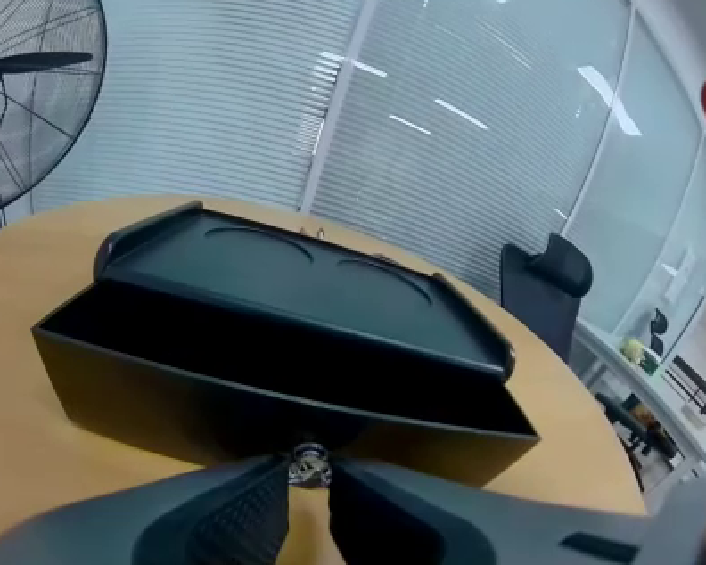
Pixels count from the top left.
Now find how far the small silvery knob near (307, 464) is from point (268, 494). About 2.5 cm, straight-line.
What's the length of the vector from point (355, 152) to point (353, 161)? Estimated: 2.9 cm.
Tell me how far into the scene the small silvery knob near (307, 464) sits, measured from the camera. It's about 9.0 cm away.
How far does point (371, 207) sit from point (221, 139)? Looks like 53.6 cm.
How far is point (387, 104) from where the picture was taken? Estimated at 81.8 cm.
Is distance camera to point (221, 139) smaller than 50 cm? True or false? False
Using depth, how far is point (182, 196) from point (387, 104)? Roughly 67.7 cm in a straight line.
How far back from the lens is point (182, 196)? It's 57.5 cm away.
